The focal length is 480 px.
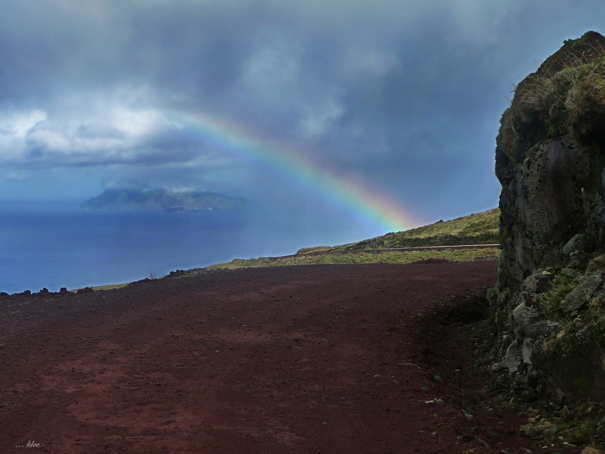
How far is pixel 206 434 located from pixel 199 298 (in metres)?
10.1

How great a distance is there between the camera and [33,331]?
1272 centimetres

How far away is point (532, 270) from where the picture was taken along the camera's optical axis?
1011cm

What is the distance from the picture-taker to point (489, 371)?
9.89 m

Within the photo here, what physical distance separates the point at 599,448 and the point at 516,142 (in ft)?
23.7

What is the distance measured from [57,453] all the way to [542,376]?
24.3ft

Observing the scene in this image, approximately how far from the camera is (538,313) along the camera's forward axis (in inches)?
328

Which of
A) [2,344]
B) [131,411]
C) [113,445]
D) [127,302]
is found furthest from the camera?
[127,302]

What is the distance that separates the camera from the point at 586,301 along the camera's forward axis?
291 inches

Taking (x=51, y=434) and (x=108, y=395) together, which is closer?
(x=51, y=434)

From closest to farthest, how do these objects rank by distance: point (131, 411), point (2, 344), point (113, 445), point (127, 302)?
point (113, 445) → point (131, 411) → point (2, 344) → point (127, 302)

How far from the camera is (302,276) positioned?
21.0 m

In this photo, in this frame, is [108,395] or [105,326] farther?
[105,326]

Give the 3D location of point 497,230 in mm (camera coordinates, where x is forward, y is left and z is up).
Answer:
(34250, -13936, -238)

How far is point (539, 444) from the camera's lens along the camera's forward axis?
6590 millimetres

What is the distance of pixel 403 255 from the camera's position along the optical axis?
30094 mm

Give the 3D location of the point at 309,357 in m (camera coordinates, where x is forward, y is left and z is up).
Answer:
(10.43, -0.15, -2.84)

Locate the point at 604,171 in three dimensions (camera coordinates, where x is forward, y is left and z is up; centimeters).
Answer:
(790, -498, 92)

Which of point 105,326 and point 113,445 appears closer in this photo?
point 113,445

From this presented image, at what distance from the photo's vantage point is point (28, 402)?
8.20m

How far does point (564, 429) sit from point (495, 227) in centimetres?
3233

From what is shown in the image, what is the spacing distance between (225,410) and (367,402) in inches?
94.0

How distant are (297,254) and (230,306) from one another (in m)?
30.1
